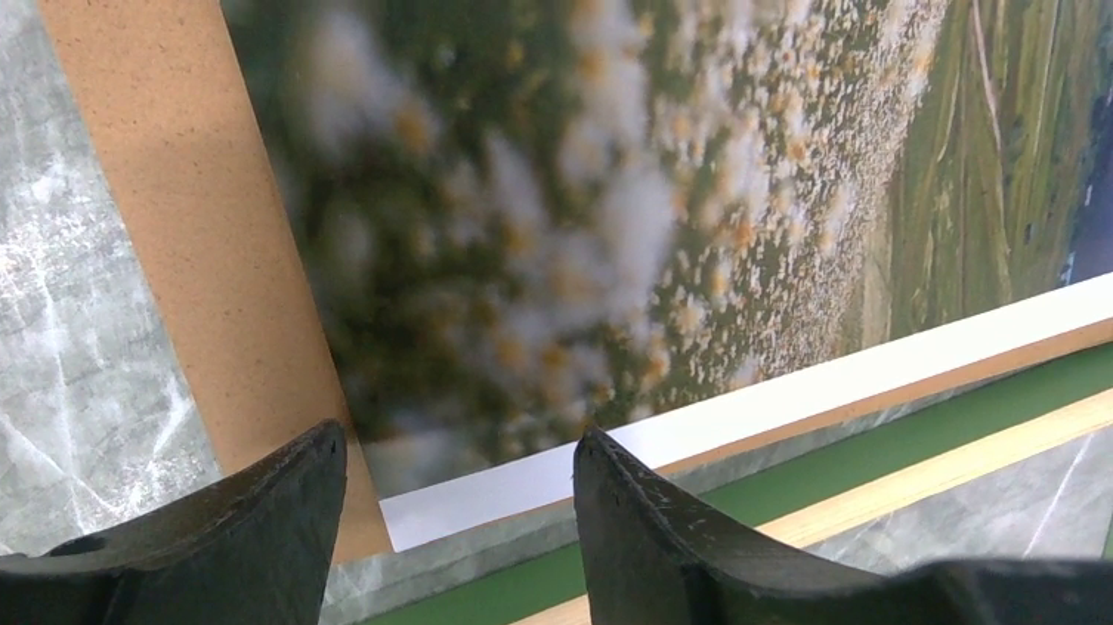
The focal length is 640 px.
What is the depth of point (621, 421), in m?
0.17
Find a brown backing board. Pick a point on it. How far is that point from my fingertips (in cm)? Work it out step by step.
Where the fingertips would meet: pixel (458, 433), depth ≈ 14.9 cm
Brown backing board: pixel (144, 50), depth ≈ 11.3 cm
Ahead = object depth - fingertip depth = 11.3 - 14.9 = -3.6 cm
Right of the fingertips ≈ -5.5 cm
Down from the fingertips ≈ -7.3 cm
Straight-line distance = sqrt(ahead^2 + right^2 + down^2) = sqrt((-3.6)^2 + (-5.5)^2 + (-7.3)^2) = 9.8 cm
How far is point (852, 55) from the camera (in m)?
0.15
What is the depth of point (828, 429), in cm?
19.5
